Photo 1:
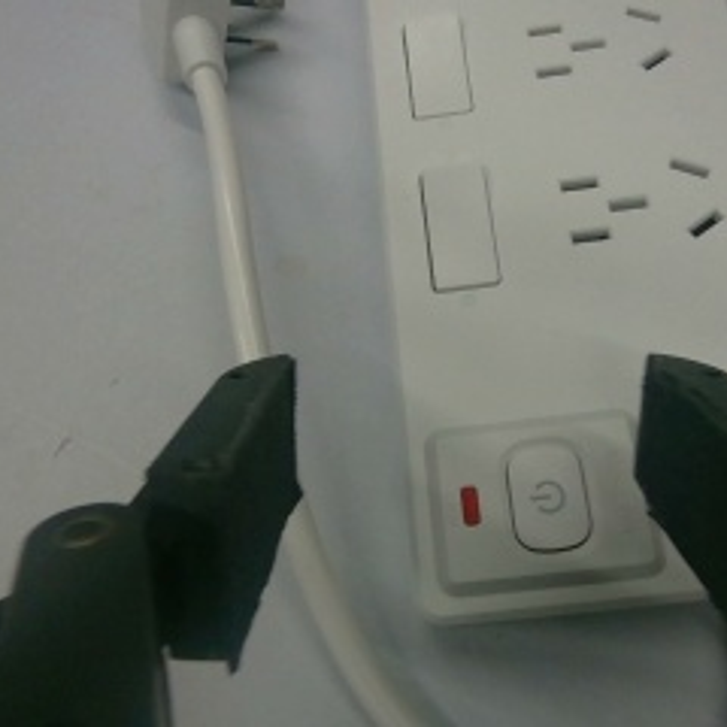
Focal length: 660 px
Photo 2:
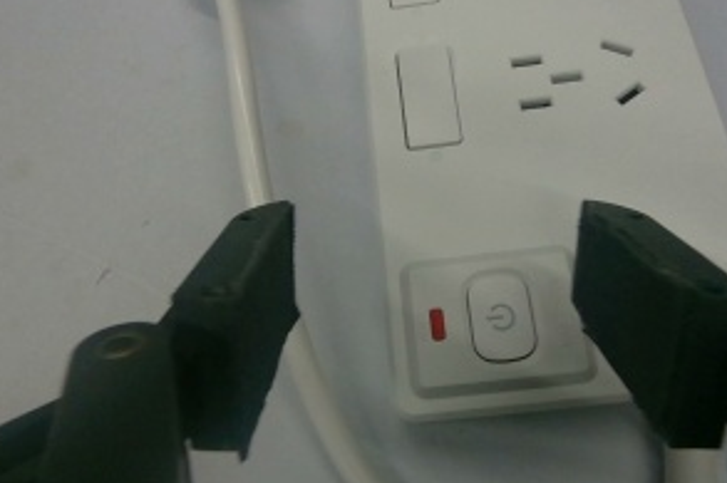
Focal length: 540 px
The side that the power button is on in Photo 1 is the right.
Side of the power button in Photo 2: right.
